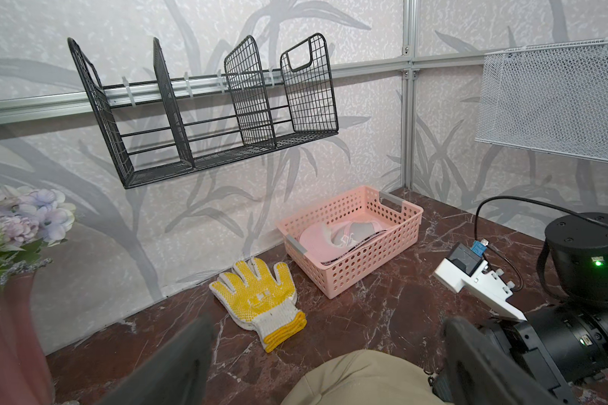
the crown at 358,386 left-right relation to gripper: Right.
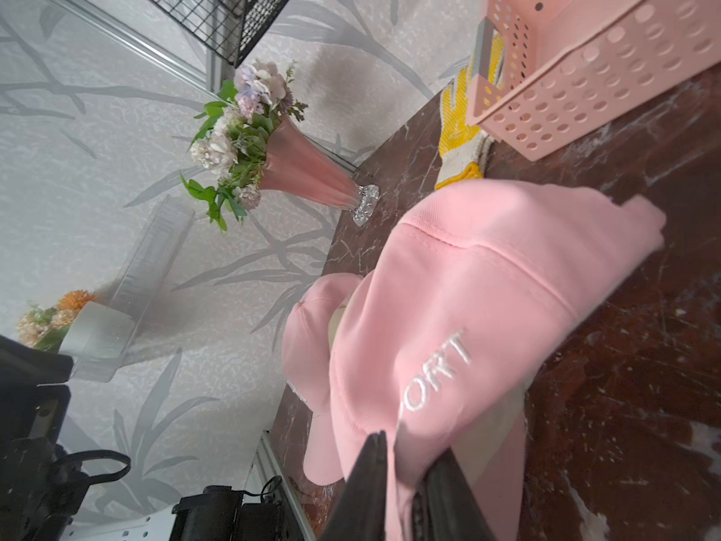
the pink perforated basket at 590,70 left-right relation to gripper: Right.
